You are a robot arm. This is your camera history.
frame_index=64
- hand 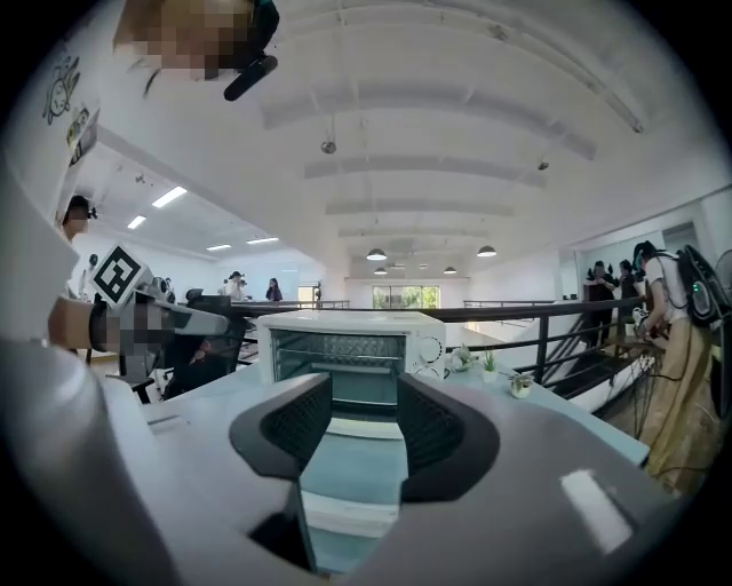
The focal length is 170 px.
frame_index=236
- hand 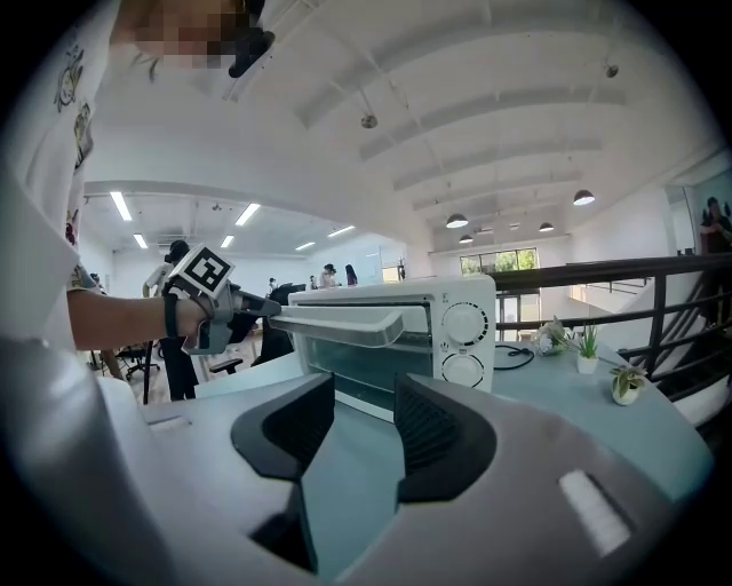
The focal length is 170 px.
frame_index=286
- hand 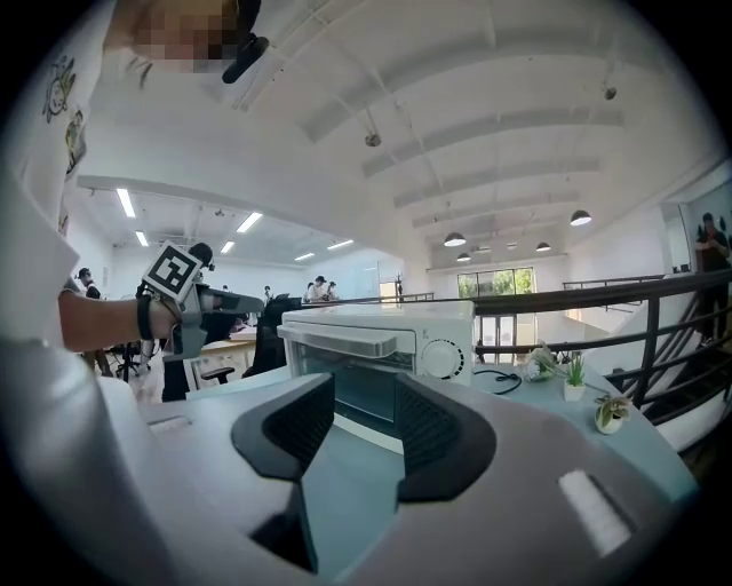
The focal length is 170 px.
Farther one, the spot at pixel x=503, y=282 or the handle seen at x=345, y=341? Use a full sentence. Given the spot at pixel x=503, y=282 and the handle seen at x=345, y=341, the farther one from the lens is the spot at pixel x=503, y=282.
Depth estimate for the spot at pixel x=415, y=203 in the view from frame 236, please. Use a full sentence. Relative to the camera, the spot at pixel x=415, y=203 in the view from frame 236 sits at a depth of 4.63 m.
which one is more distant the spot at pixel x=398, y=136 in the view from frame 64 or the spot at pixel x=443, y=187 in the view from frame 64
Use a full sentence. When the spot at pixel x=398, y=136 in the view from frame 64 and the spot at pixel x=443, y=187 in the view from frame 64 are compared by camera distance, the farther is the spot at pixel x=443, y=187 in the view from frame 64.
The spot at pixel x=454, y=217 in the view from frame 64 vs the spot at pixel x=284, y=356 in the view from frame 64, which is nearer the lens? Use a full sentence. Checking the spot at pixel x=454, y=217 in the view from frame 64 against the spot at pixel x=284, y=356 in the view from frame 64, the one with less depth is the spot at pixel x=284, y=356 in the view from frame 64.
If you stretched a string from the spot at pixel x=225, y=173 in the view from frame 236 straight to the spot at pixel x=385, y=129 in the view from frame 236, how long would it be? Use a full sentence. The actual distance between the spot at pixel x=225, y=173 in the view from frame 236 and the spot at pixel x=385, y=129 in the view from frame 236 is close to 2.62 m.
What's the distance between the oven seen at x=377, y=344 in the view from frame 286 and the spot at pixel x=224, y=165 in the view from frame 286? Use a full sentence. The actual distance between the oven seen at x=377, y=344 in the view from frame 286 and the spot at pixel x=224, y=165 in the view from frame 286 is close to 2.46 m.
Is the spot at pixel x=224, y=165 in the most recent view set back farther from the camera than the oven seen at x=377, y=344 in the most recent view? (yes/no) Yes
